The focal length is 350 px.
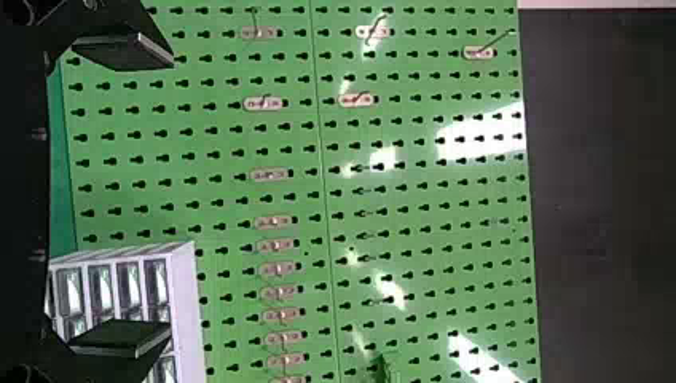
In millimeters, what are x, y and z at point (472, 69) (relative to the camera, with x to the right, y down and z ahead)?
(312, -286, 787)

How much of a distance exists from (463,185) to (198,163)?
57.9 cm

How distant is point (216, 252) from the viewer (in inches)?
27.82

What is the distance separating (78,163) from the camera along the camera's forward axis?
668mm

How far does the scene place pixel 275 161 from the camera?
721 millimetres

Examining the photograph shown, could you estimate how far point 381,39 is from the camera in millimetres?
753

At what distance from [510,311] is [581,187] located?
396 millimetres

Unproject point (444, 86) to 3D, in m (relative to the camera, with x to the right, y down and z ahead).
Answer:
(0.242, -0.242, 0.777)

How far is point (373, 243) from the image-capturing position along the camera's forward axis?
2.483 ft

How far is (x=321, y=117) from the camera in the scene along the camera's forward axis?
0.73 m

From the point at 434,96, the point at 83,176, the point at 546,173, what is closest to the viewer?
the point at 83,176

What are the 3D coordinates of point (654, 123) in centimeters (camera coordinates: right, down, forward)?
(87.6, -19.4, 94.1)

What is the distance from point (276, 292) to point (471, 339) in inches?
18.26

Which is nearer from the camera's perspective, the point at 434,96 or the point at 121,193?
the point at 121,193

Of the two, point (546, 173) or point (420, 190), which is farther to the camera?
point (546, 173)

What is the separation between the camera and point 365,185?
29.60 inches

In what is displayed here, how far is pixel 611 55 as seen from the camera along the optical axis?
36.17 inches

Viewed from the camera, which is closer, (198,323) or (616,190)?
(198,323)

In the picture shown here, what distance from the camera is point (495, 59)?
0.80 m

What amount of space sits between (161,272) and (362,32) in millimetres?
613

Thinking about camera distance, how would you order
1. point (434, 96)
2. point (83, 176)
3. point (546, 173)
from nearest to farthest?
point (83, 176) → point (434, 96) → point (546, 173)

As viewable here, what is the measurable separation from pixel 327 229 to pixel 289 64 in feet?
1.17

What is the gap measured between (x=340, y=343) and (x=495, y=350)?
37.4cm
